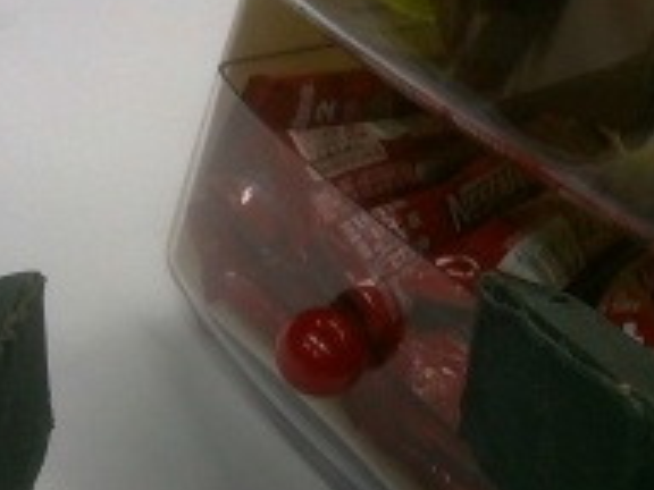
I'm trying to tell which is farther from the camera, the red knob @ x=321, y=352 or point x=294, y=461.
Point x=294, y=461
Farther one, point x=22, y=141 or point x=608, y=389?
Point x=22, y=141
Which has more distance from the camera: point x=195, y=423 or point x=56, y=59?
Point x=56, y=59
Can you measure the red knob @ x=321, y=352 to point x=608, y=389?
About 0.069 metres
